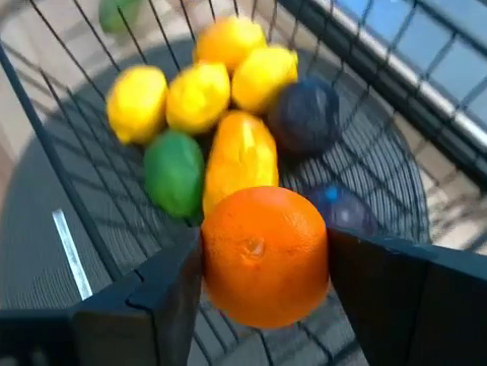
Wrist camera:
How far should the jaws open to grab the green fruit @ (x=172, y=161)?
Answer:
0.045 m
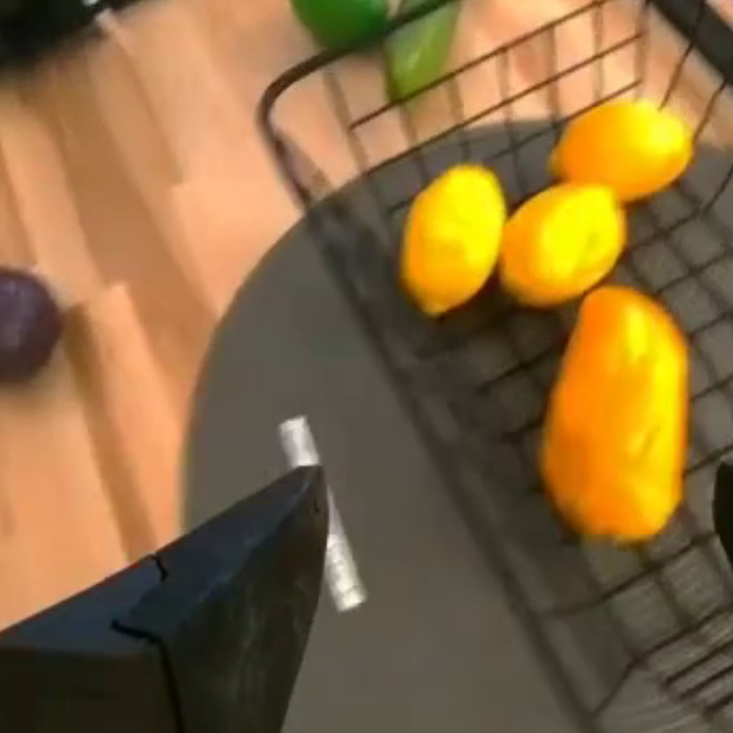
How far should the jaws open to grab the yellow lemon @ (x=567, y=229)?
Answer:
0.058 m
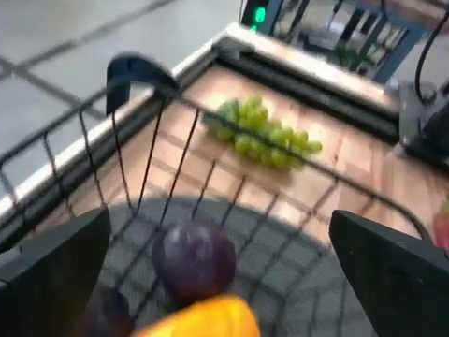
How far should the jaws open to grab the plum @ (x=194, y=257)?
Answer:
0.057 m
